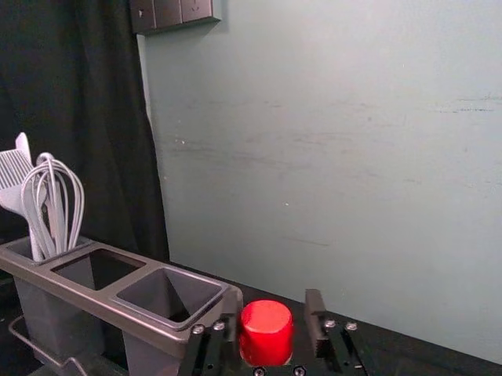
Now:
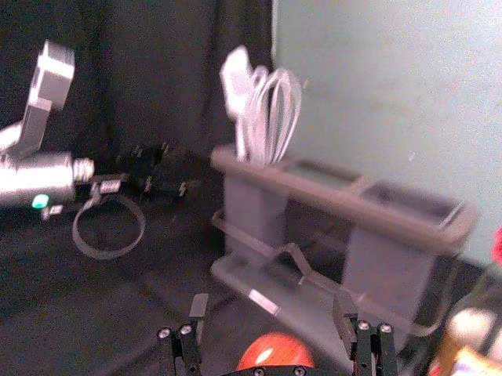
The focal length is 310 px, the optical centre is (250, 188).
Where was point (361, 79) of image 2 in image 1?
[232, 136]
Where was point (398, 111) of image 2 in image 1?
[268, 164]
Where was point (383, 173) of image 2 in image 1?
[266, 224]
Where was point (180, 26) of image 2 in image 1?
[36, 93]
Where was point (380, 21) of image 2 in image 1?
[238, 84]
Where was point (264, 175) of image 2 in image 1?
[33, 277]
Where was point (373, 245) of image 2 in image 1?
[140, 352]
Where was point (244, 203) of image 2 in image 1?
[34, 306]
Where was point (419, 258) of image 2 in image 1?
[176, 365]
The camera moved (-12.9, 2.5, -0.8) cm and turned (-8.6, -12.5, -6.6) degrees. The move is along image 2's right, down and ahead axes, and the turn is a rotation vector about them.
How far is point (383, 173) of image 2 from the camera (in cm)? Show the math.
In image 1: (266, 224)
Lens distortion: small
Corrected for the turn = (266, 224) rotated by (8.6, 12.5, 6.6) degrees = (334, 183)
Shift in x = 334 - 383 = -49 px
Pixels from centre = 334 - 250 = 84 px
Depth = (focal length * move right - pixels from centre * move ahead) / shift = (310 * (-12.9) - 84 * (-0.8)) / (-49) = (-3999 - (-67.2)) / (-49) = -3931.8 / (-49) = 80.2 cm
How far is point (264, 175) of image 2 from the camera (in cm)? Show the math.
In image 1: (33, 277)
Lens distortion: small
Corrected for the turn = (33, 277) rotated by (8.6, 12.5, 6.6) degrees = (120, 203)
Shift in x = 120 - 264 = -144 px
Pixels from centre = 120 - 250 = -130 px
Depth = (focal length * move right - pixels from centre * move ahead) / shift = (310 * (-12.9) - (-130) * (-0.8)) / (-144) = (-3999 - 104) / (-144) = -4103 / (-144) = 28.5 cm
